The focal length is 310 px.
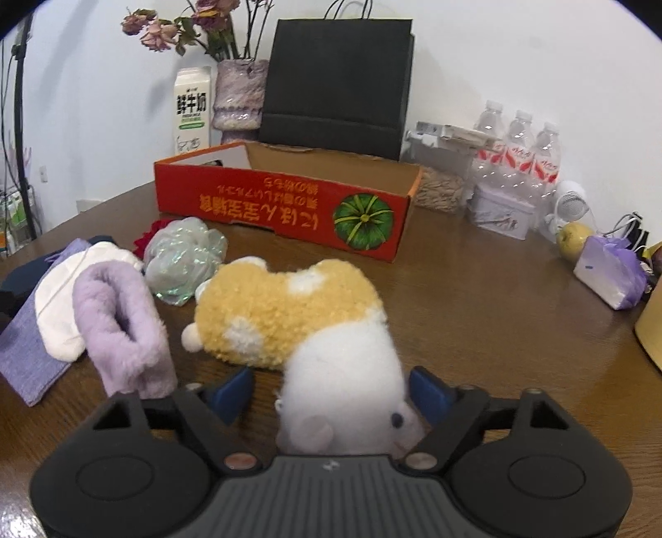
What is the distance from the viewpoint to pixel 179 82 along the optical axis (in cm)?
42.4

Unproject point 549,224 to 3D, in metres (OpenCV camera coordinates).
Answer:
(0.432, -0.148, 0.488)

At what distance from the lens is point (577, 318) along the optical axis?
264 mm

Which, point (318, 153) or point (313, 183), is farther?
point (318, 153)

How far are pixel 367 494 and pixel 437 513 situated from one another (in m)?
0.013

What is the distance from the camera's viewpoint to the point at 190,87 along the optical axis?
434 mm

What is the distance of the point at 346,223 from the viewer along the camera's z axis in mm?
295

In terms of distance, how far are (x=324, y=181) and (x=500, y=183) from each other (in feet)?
1.274

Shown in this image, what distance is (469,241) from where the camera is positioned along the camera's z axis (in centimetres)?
39.4

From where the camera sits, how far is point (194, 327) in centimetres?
15.6

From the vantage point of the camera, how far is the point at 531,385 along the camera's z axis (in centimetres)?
18.2

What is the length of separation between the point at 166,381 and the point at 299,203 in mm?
223

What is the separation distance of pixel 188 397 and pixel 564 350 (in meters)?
0.287

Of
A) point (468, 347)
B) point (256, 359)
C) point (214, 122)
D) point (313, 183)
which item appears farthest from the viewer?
point (214, 122)

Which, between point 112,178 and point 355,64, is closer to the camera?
point 355,64

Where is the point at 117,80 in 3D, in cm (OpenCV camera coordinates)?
(-67.2, -68.1, 59.5)

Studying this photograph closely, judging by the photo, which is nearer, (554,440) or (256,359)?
(554,440)

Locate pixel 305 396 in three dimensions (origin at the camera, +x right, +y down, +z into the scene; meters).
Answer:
(-0.010, 0.038, 0.113)

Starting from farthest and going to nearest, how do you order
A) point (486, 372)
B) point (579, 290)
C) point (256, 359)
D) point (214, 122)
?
1. point (214, 122)
2. point (579, 290)
3. point (486, 372)
4. point (256, 359)

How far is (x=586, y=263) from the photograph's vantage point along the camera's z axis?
1.095 feet

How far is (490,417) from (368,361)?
0.189ft

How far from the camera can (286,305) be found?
0.144 m

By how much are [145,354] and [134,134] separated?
0.934 meters
